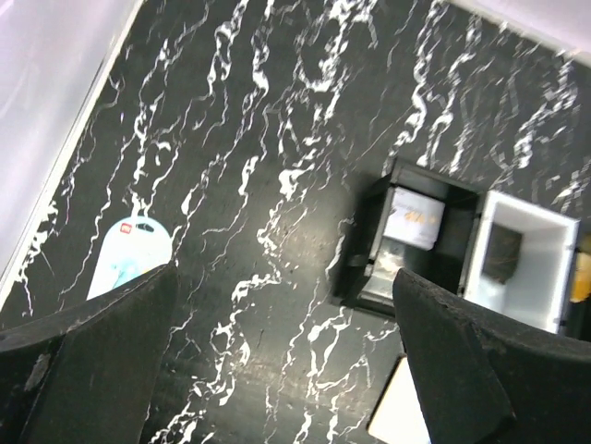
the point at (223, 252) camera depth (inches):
17.6
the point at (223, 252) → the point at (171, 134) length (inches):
6.4
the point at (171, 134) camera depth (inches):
17.8
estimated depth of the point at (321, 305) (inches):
18.0
